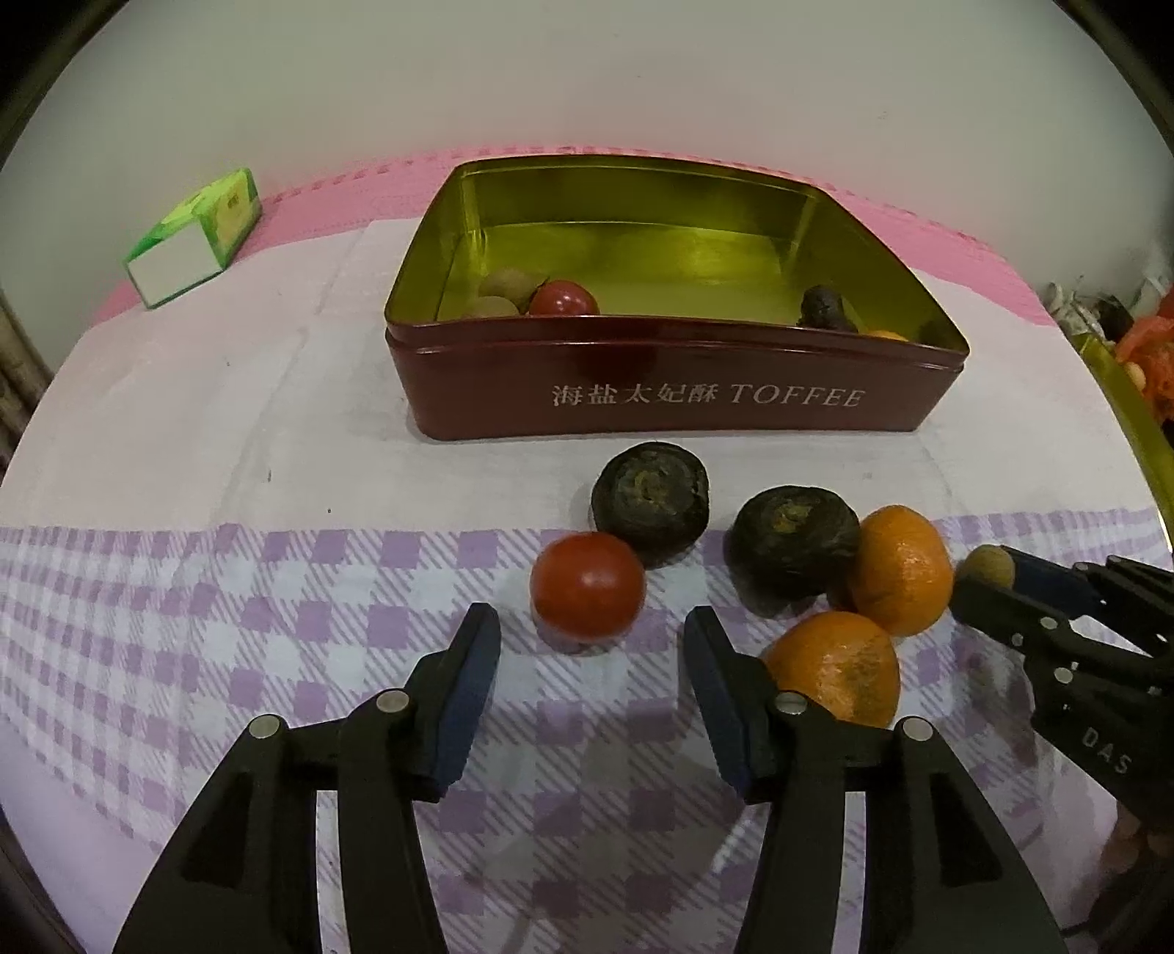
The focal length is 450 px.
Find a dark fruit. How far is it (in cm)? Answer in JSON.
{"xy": [650, 498], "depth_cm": 12.6}
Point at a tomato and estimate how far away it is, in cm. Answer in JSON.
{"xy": [588, 577], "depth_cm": 10.7}
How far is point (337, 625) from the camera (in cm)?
12.1
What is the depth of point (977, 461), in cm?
17.3
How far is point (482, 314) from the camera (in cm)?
16.4
